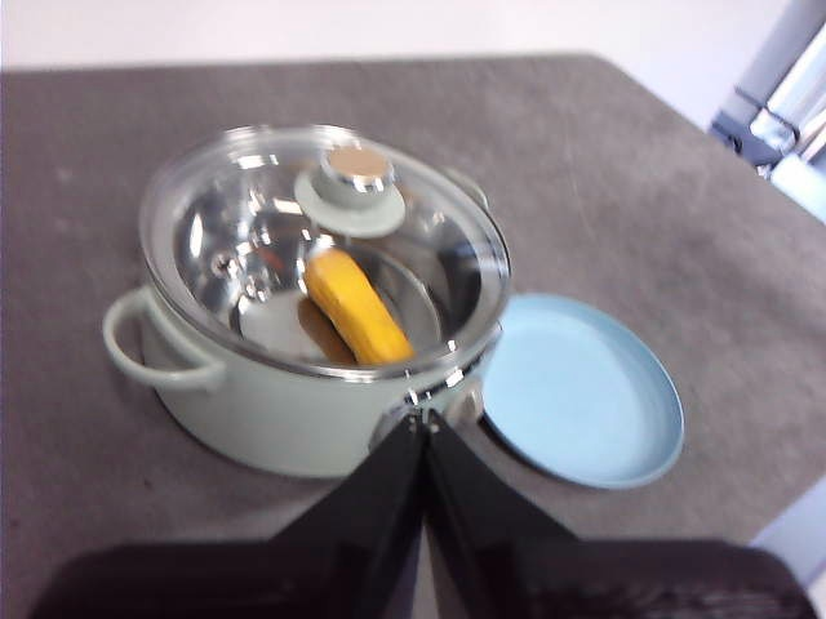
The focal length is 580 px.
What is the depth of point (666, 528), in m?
0.463
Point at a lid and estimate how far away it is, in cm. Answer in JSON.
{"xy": [236, 213], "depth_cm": 42.7}
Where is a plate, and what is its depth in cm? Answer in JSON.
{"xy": [581, 396], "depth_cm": 52.3}
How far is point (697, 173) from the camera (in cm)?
90.3
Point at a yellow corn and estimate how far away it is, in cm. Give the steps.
Location: (340, 289)
Opposite edges: (334, 325), (377, 296)
Size in pixels = √((377 - 334)² + (325 - 296)²) = 52 px
Actual size ≈ 3.9 cm
Depth = focal length · actual size / size in pixels = 580 · 3.9 / 52 = 43.5 cm
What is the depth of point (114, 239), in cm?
52.1
